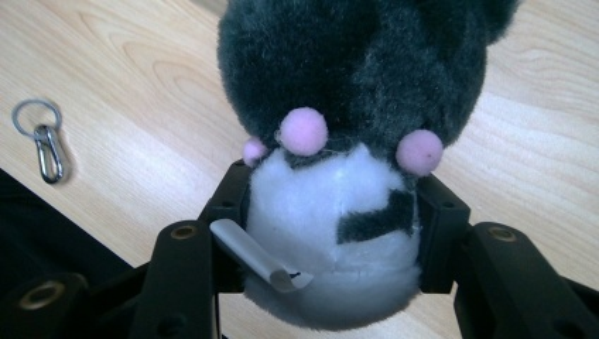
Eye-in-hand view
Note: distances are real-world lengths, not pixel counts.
Question: Between the point at (266, 20) and the point at (451, 151), what's the distance?
Answer: Approximately 7.3 inches.

Question: What's the distance to the point at (266, 20) from the camera position?
Answer: Roughly 2.6 inches.

Question: Estimate depth: the point at (483, 250).
Answer: Looks like 2.6 inches.

Question: At what distance from the camera does the point at (451, 151) appear?
Answer: It's roughly 8.4 inches from the lens.

Question: the depth at the point at (520, 28)?
Answer: Its depth is about 8.2 inches.

Question: Could you tell me how far apart the point at (377, 82) and the point at (362, 150) really are?
Answer: I get 0.6 inches.

Question: how far is the point at (520, 28) from the point at (483, 250) in real life
Answer: Roughly 8.5 inches in a straight line.

Question: What is the depth value of the point at (377, 82)?
Answer: About 2.7 inches from the camera.

